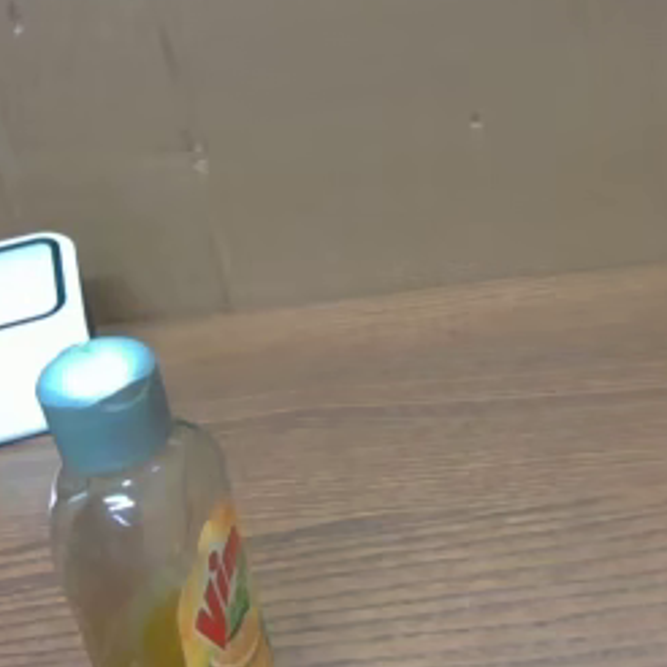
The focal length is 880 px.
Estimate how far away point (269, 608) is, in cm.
36.8
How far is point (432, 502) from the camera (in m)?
0.417
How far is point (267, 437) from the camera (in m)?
0.491
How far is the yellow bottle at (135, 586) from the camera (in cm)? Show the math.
Actual span ≈ 4.8 cm
Opposite edges: (71, 606), (245, 554)
Span in the image = √((245 - 71)² + (606 - 554)²) = 182 px
Distance = focal length · actual span / span in the image = 880 · 4.8 / 182 = 23.2 cm
